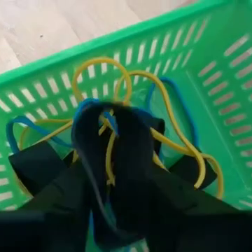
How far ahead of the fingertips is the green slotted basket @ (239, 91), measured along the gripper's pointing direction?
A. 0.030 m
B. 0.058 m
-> A
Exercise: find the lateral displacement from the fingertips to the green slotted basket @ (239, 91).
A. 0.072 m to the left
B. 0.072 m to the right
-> B
